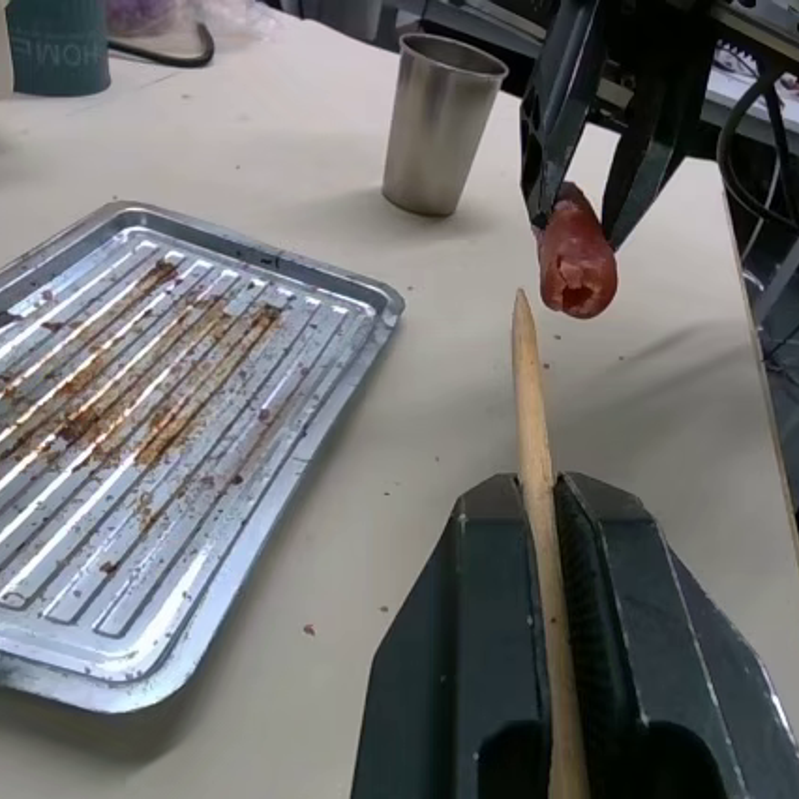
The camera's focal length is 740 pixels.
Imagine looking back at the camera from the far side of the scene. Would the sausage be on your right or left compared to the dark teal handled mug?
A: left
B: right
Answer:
A
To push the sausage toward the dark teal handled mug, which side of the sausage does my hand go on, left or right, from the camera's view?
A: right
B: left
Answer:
A
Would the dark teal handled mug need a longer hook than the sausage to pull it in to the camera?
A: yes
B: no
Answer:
A
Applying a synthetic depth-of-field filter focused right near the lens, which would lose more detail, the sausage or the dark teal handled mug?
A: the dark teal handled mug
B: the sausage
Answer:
A
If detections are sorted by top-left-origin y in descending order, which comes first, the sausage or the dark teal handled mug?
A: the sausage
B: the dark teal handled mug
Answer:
A
